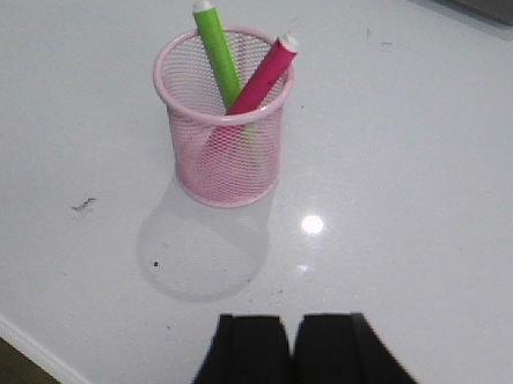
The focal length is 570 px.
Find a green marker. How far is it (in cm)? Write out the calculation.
Location: (205, 12)
Endpoints: (200, 0), (234, 100)
Span in the image = √((234 − 200)² + (100 − 0)²) = 106 px
Actual span ≈ 6.8 cm
Distance = focal length × actual span ÷ span in the image = 570 × 6.8 ÷ 106 = 36.6 cm
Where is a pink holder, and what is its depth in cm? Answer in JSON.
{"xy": [228, 154], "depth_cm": 37.3}
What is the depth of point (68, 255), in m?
0.395
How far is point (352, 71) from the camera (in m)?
0.513
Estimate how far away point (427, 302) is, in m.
0.387
